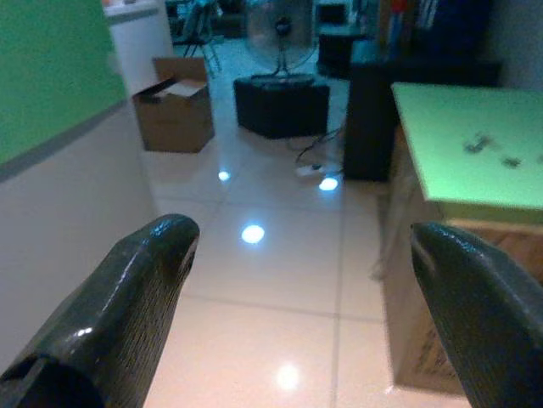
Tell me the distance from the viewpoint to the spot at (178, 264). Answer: around 8.7 cm
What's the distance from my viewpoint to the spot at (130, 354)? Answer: around 6.5 cm
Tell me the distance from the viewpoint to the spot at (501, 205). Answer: around 52.2 cm
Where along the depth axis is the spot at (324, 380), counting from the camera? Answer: around 83.9 cm
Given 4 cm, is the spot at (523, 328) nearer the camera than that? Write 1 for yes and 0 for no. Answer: 0
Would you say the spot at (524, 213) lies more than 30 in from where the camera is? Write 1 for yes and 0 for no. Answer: 0
